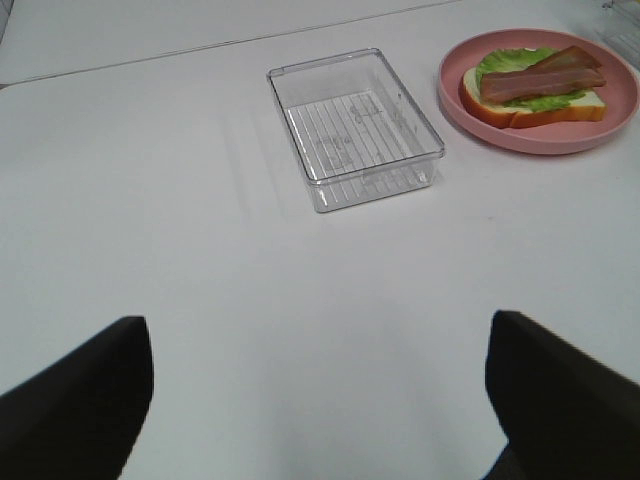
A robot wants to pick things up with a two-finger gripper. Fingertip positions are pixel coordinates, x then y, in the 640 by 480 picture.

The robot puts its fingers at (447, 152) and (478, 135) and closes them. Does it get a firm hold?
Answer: No

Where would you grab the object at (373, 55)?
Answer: [[267, 123], [295, 122]]

